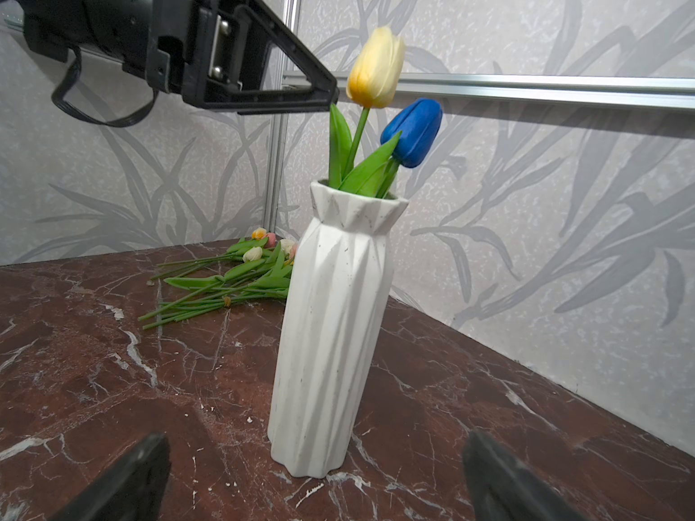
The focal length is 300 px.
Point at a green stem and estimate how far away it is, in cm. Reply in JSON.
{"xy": [349, 167], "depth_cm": 21.2}
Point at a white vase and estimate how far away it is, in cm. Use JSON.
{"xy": [343, 265], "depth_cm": 20.7}
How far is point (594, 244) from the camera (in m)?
0.46
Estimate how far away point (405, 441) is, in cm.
33.4
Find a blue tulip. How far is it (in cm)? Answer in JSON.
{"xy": [418, 120], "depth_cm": 20.0}
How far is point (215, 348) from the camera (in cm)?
41.5
